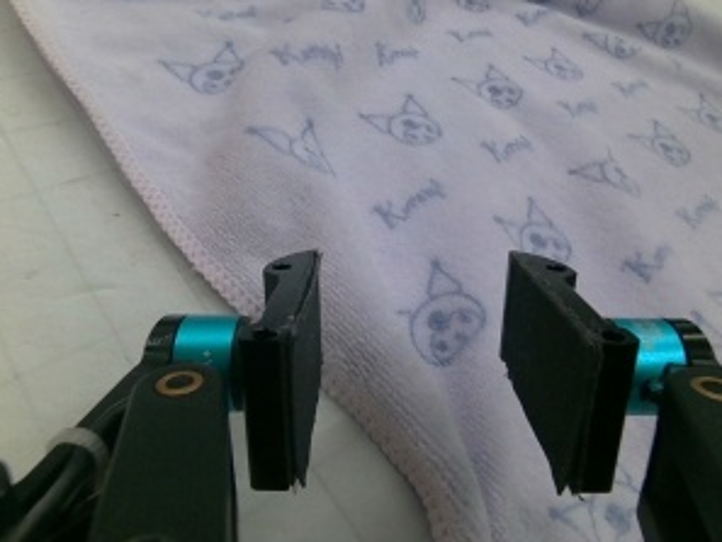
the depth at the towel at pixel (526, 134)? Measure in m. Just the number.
0.202
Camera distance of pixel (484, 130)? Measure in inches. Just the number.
7.7
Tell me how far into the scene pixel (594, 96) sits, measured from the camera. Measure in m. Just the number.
0.236
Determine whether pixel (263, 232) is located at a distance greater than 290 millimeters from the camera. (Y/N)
N
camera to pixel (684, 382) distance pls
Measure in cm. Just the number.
6.9
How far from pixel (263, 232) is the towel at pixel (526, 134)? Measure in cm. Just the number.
12.1
